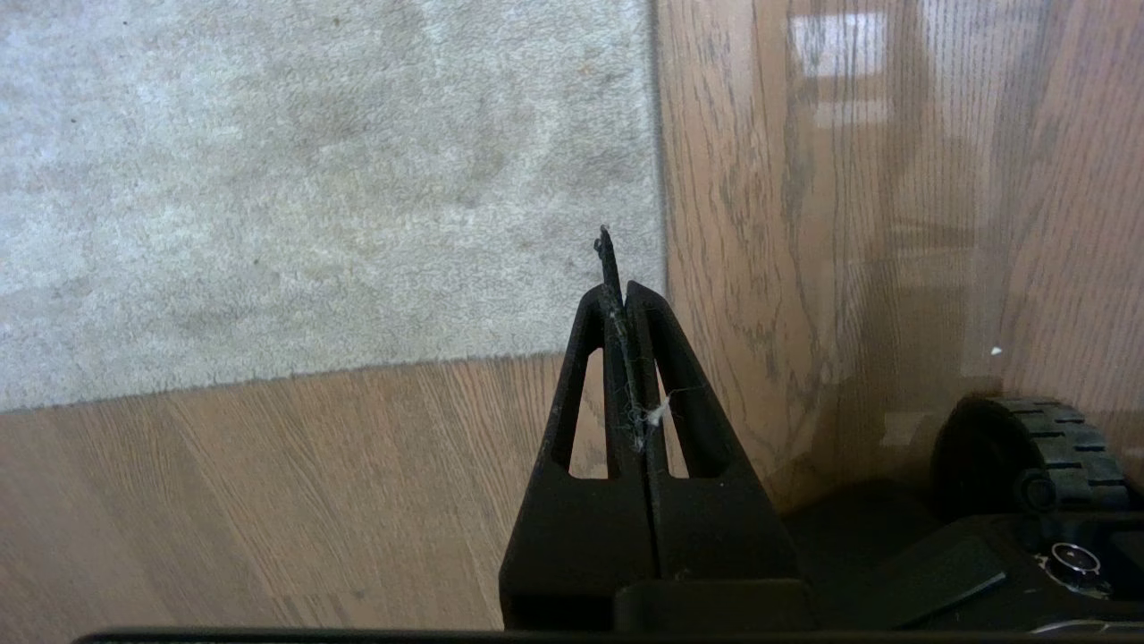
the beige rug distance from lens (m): 0.457
